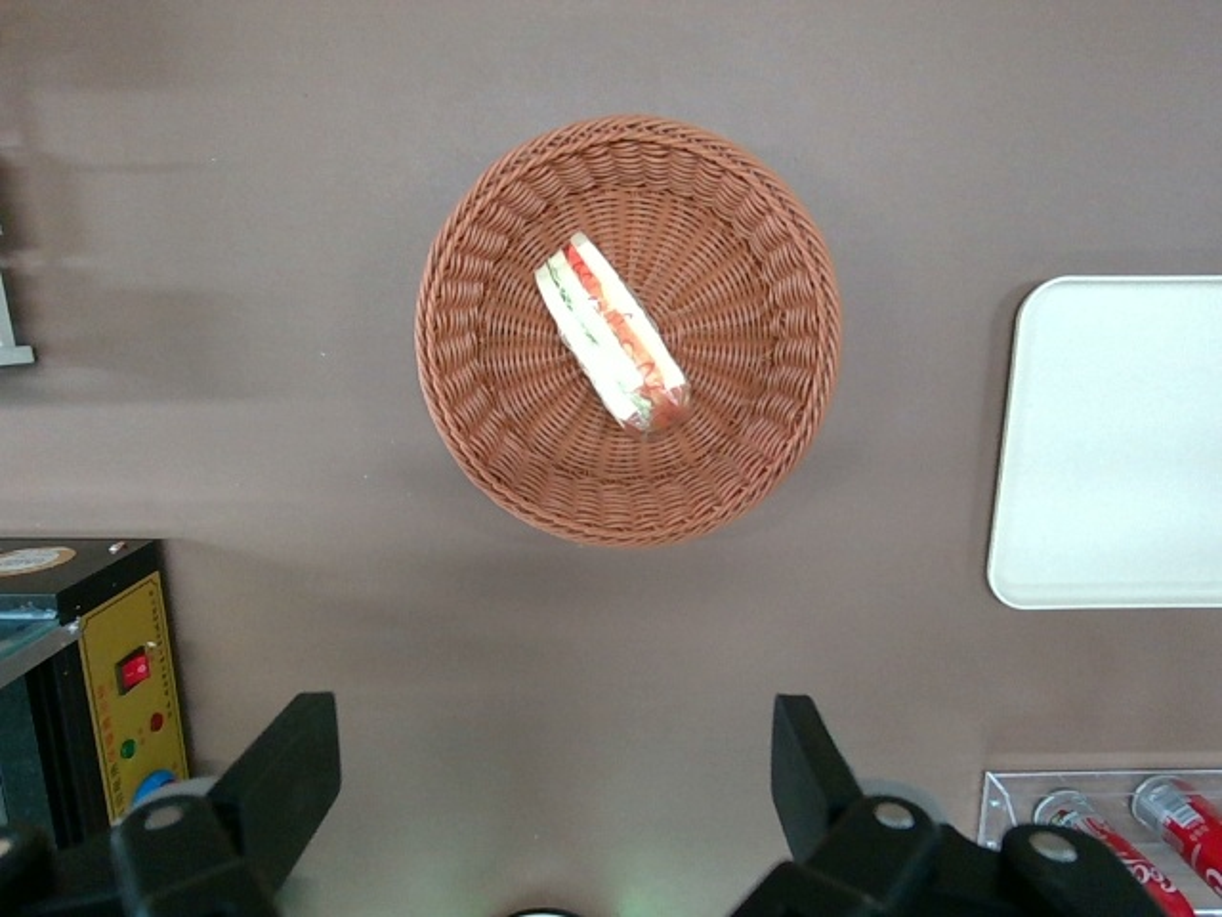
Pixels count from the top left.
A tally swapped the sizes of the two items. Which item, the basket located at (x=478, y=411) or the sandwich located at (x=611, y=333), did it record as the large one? the sandwich
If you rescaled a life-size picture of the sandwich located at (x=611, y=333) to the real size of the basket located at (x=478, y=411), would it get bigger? yes
